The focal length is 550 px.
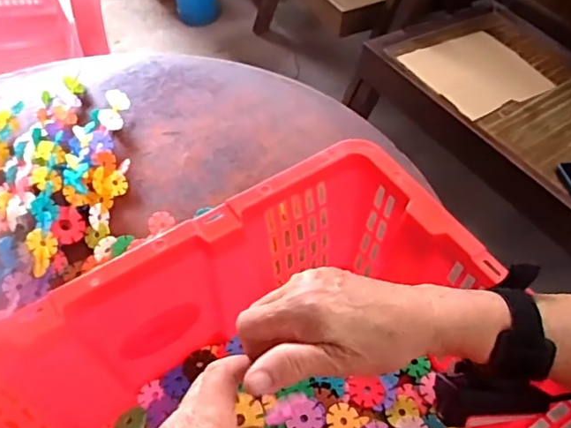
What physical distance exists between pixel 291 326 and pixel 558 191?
2.424 ft

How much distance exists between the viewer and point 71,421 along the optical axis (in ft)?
1.579

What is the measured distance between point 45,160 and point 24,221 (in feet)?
0.266

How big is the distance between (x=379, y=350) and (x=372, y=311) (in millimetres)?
23

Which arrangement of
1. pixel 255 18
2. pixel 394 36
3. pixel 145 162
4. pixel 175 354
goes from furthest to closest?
pixel 255 18
pixel 394 36
pixel 145 162
pixel 175 354

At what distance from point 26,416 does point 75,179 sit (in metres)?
0.240

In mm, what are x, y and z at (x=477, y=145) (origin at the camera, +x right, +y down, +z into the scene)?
(355, -126, 985)

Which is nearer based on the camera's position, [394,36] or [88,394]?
[88,394]

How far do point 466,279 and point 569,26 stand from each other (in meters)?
1.026

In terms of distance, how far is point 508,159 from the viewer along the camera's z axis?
947 mm

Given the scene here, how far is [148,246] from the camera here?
438 millimetres

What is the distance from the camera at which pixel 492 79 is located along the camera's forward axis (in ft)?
3.751

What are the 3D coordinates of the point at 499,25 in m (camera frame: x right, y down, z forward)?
(0.470, -0.413, 1.175)

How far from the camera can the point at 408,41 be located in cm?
117.6

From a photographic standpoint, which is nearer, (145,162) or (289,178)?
(289,178)

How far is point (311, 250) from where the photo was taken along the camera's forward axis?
1.800ft

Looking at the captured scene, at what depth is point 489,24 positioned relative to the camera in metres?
1.186

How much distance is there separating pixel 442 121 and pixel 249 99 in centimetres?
45.4

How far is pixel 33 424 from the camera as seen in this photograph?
47.2 cm

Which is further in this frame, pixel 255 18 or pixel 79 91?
pixel 255 18

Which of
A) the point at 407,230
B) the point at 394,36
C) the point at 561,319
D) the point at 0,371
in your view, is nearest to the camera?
the point at 561,319

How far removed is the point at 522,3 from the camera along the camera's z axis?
4.060 feet

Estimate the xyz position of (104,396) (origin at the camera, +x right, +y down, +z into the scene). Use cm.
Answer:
(-15.7, 16.0, 48.8)
